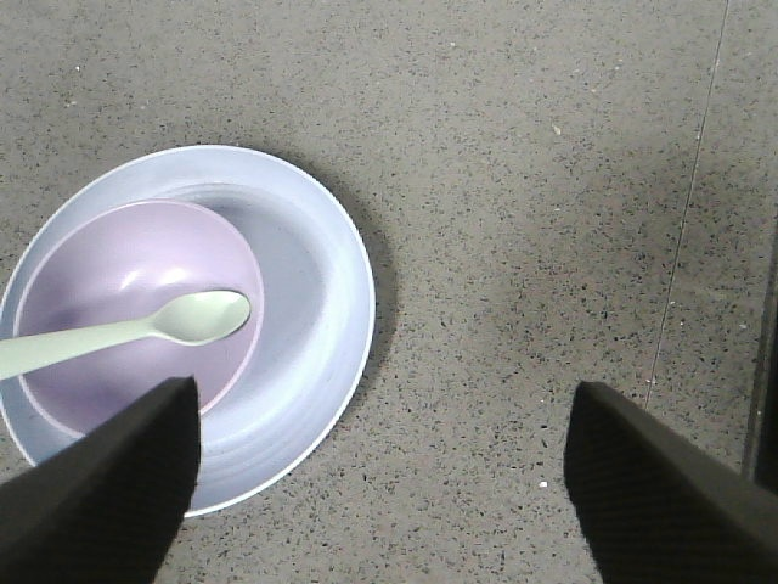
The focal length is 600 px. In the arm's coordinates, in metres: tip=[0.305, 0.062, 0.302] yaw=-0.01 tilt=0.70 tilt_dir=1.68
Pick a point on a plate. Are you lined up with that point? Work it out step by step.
Plate: at (293, 392)
Spot straight below the gripper: (420, 456)
Offset right in the image ≈ -0.073 m
Offset up in the image ≈ 0.034 m
Image right, in the arm's axes = (cos(yaw), sin(yaw)) = (cos(-0.01), sin(-0.01)) = (1.000, -0.010)
Image up, in the arm's axes = (-sin(yaw), cos(yaw)) = (0.010, 1.000)
Move = offset right × image right + offset up × image up = -0.073 × (1.000, -0.010) + 0.034 × (0.010, 1.000) = (-0.073, 0.035) m
Goal = tip + move = (0.305, 0.062) + (-0.073, 0.035) = (0.232, 0.097) m
Length of the move = √((-0.073)² + 0.035²) = 0.081 m
Lined up (within 0.02 m)? 0.081 ≥ 0.02, so no
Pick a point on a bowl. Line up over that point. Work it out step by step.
Bowl: at (144, 254)
Spot straight below the gripper: (420, 456)
Offset right in the image ≈ -0.175 m
Offset up in the image ≈ 0.120 m
Image right, in the arm's axes = (cos(yaw), sin(yaw)) = (cos(-0.01), sin(-0.01)) = (1.000, -0.010)
Image up, in the arm's axes = (-sin(yaw), cos(yaw)) = (0.010, 1.000)
Move = offset right × image right + offset up × image up = -0.175 × (1.000, -0.010) + 0.120 × (0.010, 1.000) = (-0.174, 0.122) m
Goal = tip + move = (0.305, 0.062) + (-0.174, 0.122) = (0.131, 0.184) m
Length of the move = √((-0.174)² + 0.122²) = 0.213 m
Lined up to begin with (within 0.02 m)? 0.213 ≥ 0.02, so no
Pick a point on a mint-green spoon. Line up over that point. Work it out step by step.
Mint-green spoon: at (201, 316)
Spot straight below the gripper: (420, 456)
Offset right in the image ≈ -0.132 m
Offset up in the image ≈ 0.079 m
Image right, in the arm's axes = (cos(yaw), sin(yaw)) = (cos(-0.01), sin(-0.01)) = (1.000, -0.010)
Image up, in the arm's axes = (-sin(yaw), cos(yaw)) = (0.010, 1.000)
Move = offset right × image right + offset up × image up = -0.132 × (1.000, -0.010) + 0.079 × (0.010, 1.000) = (-0.131, 0.080) m
Goal = tip + move = (0.305, 0.062) + (-0.131, 0.080) = (0.174, 0.142) m
Length of the move = √((-0.131)² + 0.080²) = 0.153 m
Lined up to begin with (within 0.02 m)? 0.153 ≥ 0.02, so no
